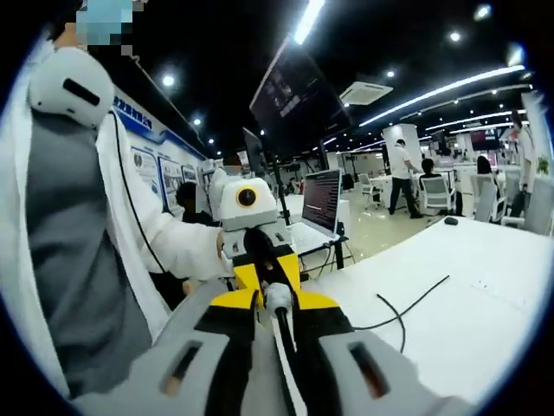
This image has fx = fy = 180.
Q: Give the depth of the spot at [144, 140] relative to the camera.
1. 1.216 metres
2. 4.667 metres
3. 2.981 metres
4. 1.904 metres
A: 4.
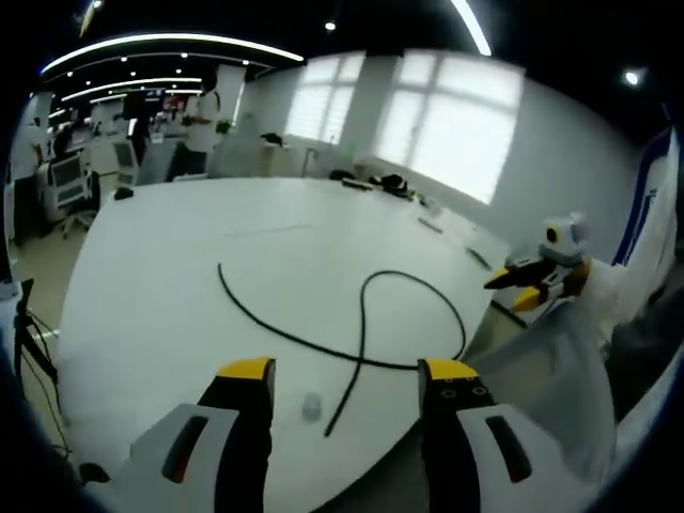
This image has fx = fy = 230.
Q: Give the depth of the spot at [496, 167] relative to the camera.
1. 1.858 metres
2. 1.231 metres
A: 1.
